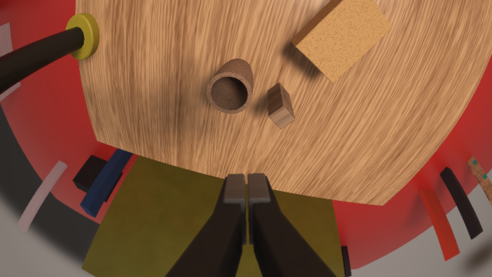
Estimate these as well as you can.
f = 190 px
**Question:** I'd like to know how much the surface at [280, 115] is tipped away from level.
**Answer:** around 0°

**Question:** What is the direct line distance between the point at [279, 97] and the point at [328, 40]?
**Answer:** around 9.5cm

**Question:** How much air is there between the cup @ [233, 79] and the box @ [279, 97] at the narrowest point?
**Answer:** around 2.7cm

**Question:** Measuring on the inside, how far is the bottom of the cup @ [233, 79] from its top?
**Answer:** around 7.4cm

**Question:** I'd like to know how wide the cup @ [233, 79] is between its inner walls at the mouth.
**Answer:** around 4.2cm

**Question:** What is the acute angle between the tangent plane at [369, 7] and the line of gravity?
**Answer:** around 90°

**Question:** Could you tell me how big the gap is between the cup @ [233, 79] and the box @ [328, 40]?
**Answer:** around 6.3cm

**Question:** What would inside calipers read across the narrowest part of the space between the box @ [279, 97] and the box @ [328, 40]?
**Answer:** around 5.7cm

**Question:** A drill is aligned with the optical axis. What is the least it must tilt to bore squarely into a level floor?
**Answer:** around 39°

